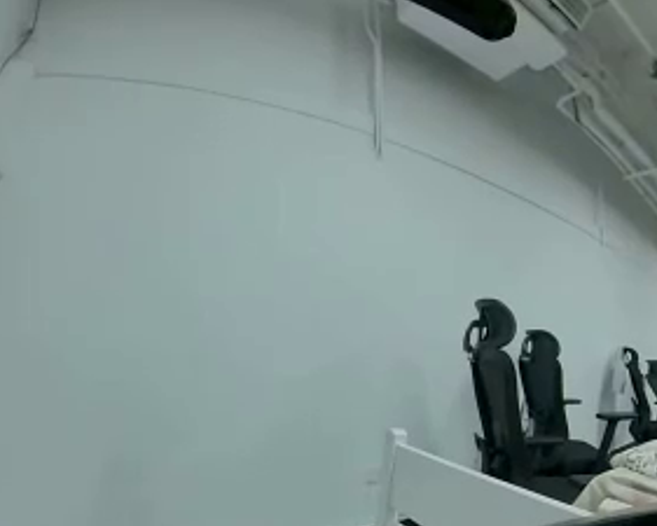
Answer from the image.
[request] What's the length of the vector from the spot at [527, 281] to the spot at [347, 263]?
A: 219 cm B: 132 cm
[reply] B
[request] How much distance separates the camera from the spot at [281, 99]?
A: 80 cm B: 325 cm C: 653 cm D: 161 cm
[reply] D
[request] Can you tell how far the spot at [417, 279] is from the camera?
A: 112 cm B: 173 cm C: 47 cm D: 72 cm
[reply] B
